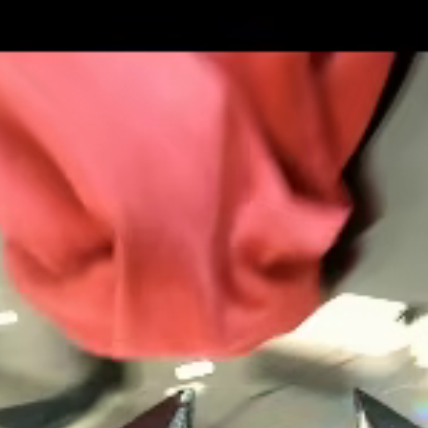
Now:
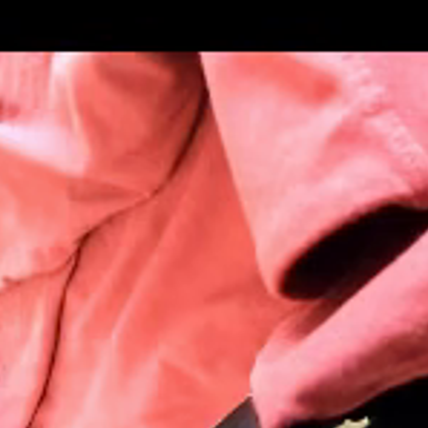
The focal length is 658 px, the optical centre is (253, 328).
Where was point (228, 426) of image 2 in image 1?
on the gripper
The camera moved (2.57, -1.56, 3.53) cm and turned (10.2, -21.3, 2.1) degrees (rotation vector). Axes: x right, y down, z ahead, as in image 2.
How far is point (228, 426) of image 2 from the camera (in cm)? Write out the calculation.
In image 1: it moves with the camera, so can't triangulate
Estimated depth ~ 14.1 cm
